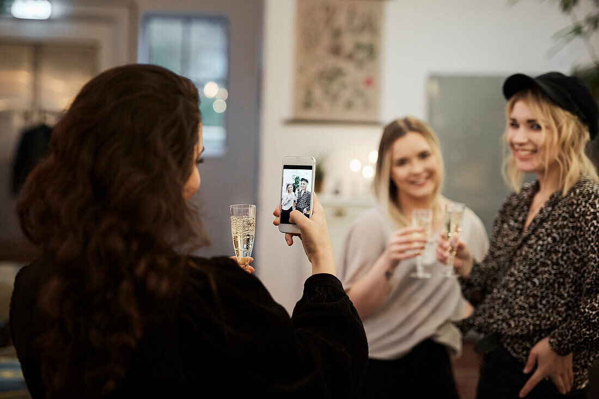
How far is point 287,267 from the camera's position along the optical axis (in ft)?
13.2

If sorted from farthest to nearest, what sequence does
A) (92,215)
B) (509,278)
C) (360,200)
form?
(360,200), (509,278), (92,215)

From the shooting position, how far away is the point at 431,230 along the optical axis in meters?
1.89

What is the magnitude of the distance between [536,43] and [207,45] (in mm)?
3469

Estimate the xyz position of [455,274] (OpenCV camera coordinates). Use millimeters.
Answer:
(582, 278, 1768)

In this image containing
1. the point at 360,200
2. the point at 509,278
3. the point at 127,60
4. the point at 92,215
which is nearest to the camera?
the point at 92,215

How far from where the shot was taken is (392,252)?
168 centimetres

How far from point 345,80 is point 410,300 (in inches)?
109

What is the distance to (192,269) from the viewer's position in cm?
82

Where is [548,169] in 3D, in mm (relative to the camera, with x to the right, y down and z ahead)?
(829, -100, 1577)

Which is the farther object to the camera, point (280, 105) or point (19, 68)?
point (19, 68)

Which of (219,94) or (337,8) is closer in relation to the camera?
(337,8)

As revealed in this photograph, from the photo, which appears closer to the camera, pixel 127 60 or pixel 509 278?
pixel 509 278

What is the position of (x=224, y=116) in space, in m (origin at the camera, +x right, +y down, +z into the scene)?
(-0.87, -0.97, 5.53)

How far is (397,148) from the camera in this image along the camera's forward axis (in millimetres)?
1888

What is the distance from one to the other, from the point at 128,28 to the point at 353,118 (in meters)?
2.93

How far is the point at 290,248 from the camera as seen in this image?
3998mm

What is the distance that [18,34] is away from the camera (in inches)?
211

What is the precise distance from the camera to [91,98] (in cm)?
82

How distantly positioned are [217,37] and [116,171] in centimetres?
512

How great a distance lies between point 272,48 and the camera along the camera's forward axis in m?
4.07

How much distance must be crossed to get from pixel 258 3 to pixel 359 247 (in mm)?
4335

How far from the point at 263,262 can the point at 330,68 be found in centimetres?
178
